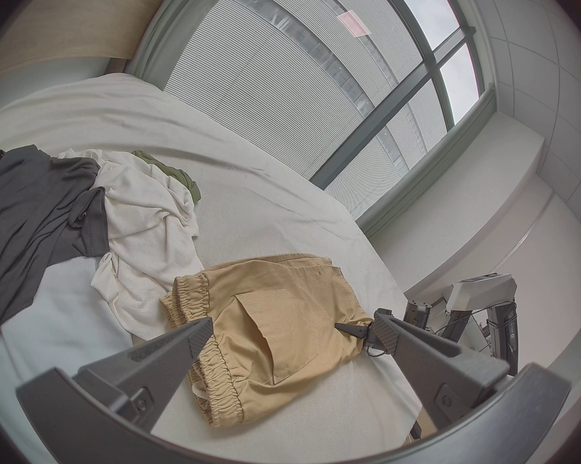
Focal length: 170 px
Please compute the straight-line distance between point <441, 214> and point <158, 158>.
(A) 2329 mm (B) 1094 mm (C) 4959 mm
(A) 2329 mm
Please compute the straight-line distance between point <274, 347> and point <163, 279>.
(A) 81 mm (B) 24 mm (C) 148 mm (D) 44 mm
(C) 148 mm
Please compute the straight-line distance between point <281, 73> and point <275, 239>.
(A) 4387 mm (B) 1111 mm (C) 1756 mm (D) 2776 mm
(B) 1111 mm
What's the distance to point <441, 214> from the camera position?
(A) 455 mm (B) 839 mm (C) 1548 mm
(C) 1548 mm
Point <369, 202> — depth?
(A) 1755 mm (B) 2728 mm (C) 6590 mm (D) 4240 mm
(A) 1755 mm
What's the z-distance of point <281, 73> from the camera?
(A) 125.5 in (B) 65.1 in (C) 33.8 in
(C) 33.8 in
